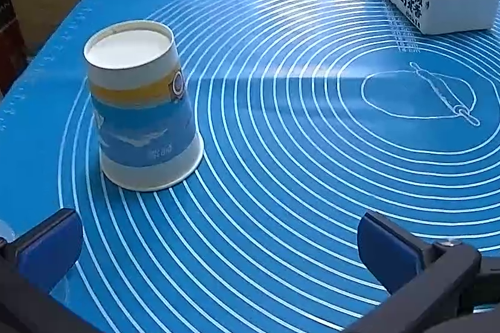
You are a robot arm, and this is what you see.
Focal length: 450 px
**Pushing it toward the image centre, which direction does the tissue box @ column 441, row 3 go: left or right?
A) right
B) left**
B

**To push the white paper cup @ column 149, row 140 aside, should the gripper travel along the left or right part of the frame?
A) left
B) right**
A

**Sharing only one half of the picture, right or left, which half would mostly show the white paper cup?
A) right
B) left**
B

